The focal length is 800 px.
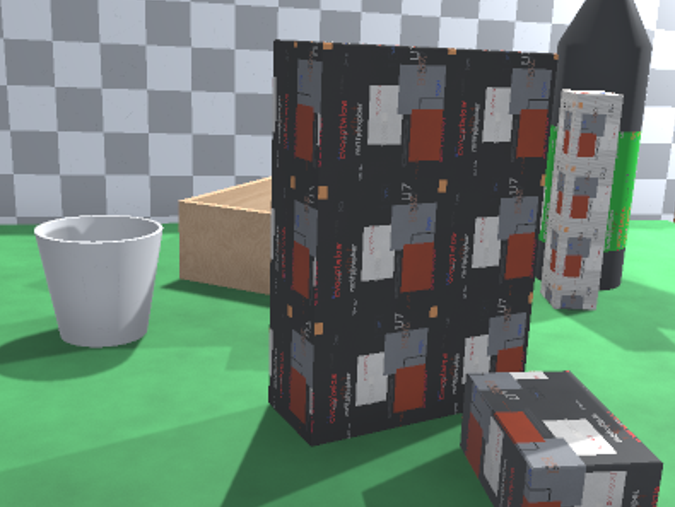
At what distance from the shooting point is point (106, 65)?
0.929m

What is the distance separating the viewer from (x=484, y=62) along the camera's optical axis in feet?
1.468

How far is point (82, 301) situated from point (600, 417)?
36.5cm

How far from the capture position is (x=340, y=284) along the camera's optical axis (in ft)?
1.444

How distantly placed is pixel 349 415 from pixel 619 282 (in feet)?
1.421

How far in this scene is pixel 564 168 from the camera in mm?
696

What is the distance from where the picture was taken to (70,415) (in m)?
0.489

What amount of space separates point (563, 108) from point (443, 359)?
32.3 cm

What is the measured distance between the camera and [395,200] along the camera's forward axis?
443 mm

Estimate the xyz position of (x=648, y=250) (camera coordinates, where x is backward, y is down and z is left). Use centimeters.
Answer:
(-94.6, -0.4, -37.3)

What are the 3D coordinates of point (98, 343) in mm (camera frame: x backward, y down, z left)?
(-594, 66, 174)

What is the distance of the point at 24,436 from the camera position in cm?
46.3

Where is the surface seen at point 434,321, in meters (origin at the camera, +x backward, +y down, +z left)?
(-0.477, 0.041, -0.058)

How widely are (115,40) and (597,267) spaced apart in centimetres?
58.7

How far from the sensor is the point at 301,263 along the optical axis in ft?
1.465

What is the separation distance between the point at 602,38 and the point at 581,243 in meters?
0.189

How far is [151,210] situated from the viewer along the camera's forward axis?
0.981 m
